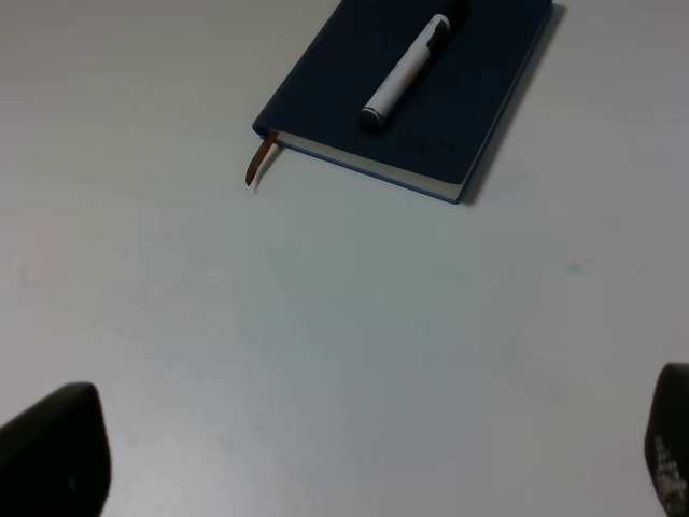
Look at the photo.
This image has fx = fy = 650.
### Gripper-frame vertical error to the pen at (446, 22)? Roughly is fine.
up: 50 millimetres

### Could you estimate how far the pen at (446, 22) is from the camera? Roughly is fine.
464 millimetres

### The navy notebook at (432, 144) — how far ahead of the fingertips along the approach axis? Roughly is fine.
315 millimetres

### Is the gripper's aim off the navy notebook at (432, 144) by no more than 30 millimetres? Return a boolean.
false

